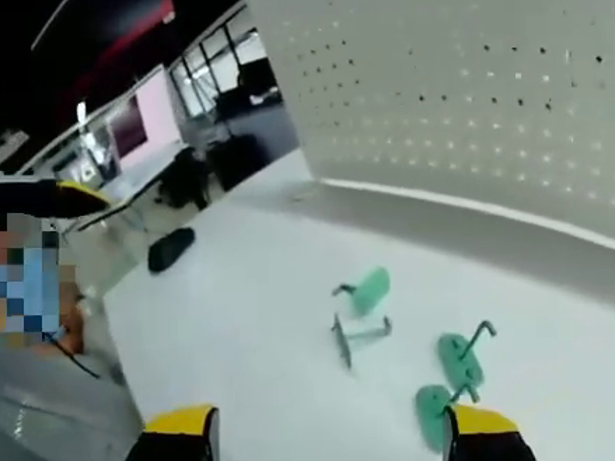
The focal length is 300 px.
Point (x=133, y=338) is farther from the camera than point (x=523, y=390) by 184 millimeters.
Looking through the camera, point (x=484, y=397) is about 137 millimeters away.
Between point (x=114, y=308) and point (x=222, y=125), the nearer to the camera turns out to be point (x=114, y=308).
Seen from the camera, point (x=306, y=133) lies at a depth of 430 millimeters.
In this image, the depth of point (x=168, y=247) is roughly 440 millimeters.
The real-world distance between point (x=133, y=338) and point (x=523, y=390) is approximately 403 millimeters.
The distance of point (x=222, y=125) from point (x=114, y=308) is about 2723 millimeters.
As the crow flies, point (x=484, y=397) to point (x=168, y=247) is 456 millimeters.
